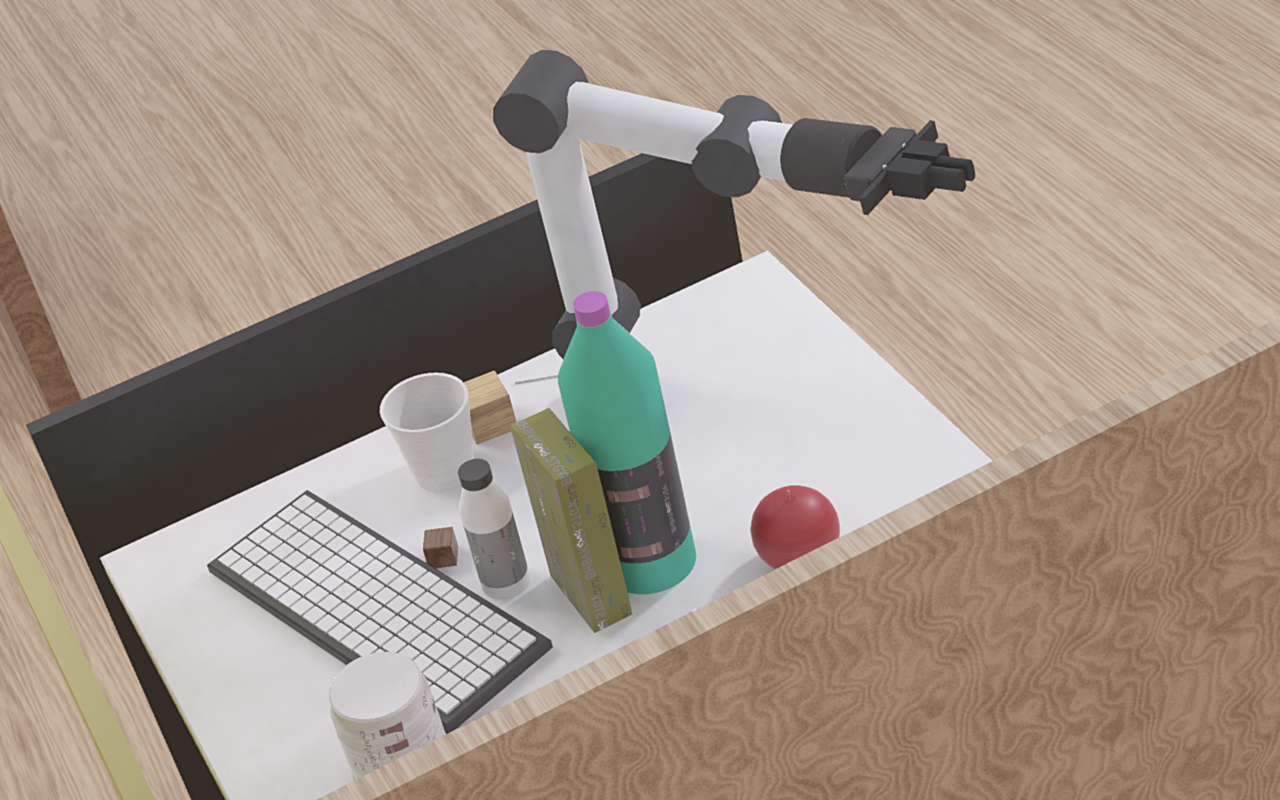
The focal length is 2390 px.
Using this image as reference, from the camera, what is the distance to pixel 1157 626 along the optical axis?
64.91 inches

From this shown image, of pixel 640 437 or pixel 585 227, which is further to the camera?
pixel 585 227

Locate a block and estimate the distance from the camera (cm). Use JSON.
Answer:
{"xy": [489, 408], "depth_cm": 239.8}

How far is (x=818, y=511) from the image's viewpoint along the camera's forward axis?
216.0 cm

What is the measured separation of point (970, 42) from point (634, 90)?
1.860ft

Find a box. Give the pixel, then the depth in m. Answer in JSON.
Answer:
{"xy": [572, 519], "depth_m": 2.098}

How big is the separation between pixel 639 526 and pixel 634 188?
21.37 inches

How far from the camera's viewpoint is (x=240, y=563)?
7.599 ft

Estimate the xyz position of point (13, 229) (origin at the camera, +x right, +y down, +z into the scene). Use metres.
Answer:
(-1.057, -0.288, 4.041)

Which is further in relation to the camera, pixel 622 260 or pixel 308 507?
pixel 622 260

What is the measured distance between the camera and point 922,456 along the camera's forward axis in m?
2.293

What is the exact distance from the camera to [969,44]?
397.7 centimetres

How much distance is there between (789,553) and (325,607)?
0.443m

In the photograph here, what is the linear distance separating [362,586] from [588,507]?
11.22 inches

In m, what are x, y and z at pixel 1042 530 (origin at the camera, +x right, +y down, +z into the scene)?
(0.258, 0.084, 1.537)

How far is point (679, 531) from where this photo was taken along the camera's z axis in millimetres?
2188

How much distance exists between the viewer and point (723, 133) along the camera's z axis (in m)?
2.192

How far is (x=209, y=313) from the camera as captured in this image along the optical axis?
12.330 ft
